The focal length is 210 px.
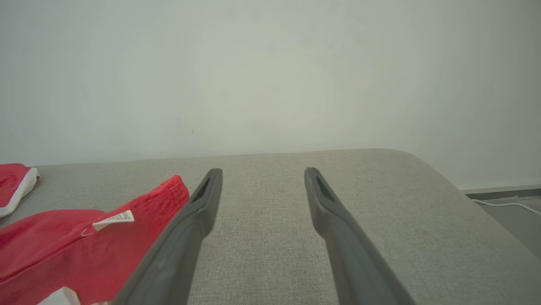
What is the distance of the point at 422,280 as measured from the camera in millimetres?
202

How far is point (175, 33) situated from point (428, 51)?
61.4 centimetres

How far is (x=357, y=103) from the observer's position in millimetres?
558

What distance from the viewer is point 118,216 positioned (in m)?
0.164

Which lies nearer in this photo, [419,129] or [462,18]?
[462,18]

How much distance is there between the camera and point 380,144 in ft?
2.030

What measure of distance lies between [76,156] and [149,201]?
641 millimetres

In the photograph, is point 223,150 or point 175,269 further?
point 223,150

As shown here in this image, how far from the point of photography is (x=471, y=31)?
0.479 m

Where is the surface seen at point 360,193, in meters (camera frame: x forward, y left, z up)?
(0.314, -0.139, -0.063)

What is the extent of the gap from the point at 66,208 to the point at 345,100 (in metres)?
0.612

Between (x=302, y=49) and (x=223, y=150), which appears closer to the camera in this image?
(x=302, y=49)

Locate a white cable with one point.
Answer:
(503, 204)

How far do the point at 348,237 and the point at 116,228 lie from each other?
7.27 inches

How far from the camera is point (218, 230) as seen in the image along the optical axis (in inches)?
10.15

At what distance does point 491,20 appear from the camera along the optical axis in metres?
0.467

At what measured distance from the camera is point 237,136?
0.595m

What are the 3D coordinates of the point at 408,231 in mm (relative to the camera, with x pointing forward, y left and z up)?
(253, -172, -99)
